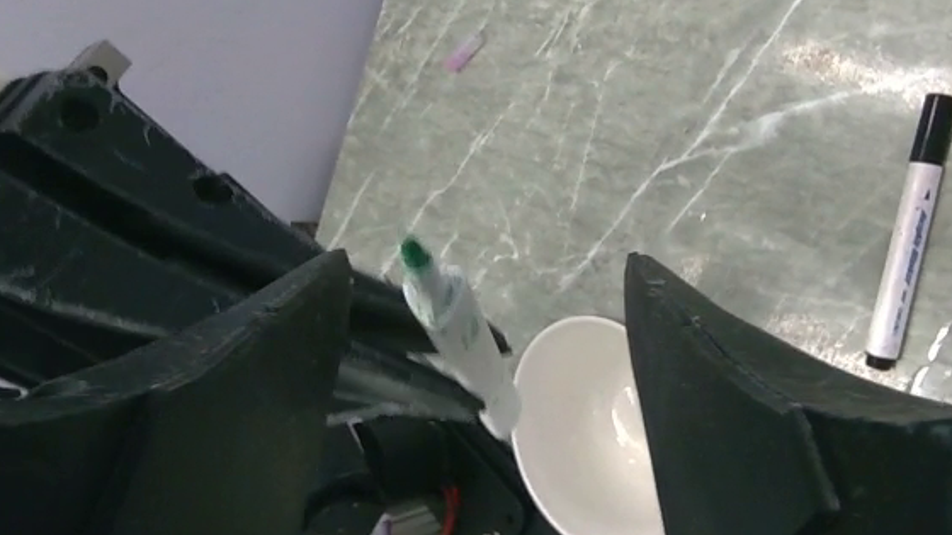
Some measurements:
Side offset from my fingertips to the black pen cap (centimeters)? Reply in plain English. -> I'd say 18.7 cm to the right.
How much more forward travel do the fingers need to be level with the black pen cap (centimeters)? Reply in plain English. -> Close to 12.0 cm.
